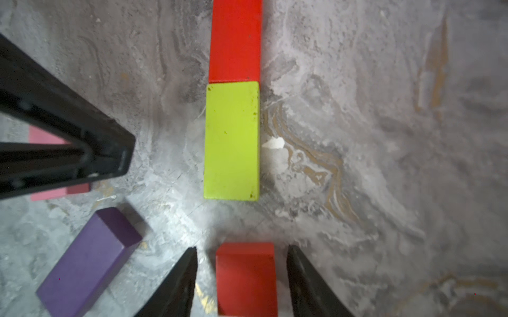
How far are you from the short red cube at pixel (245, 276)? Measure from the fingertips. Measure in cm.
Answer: 0.9 cm
